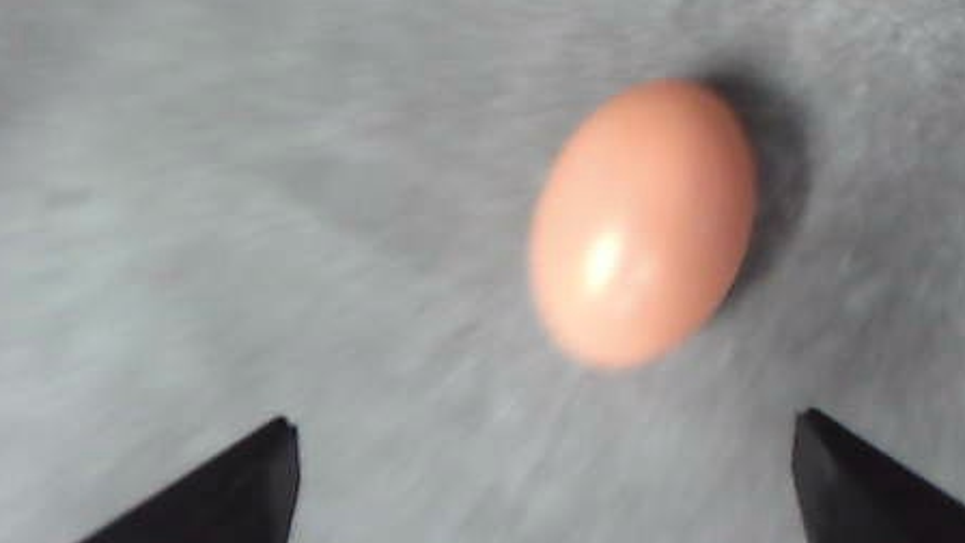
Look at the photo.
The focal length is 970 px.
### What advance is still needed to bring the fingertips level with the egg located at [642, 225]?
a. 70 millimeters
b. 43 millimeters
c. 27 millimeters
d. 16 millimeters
a

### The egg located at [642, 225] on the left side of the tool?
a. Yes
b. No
b

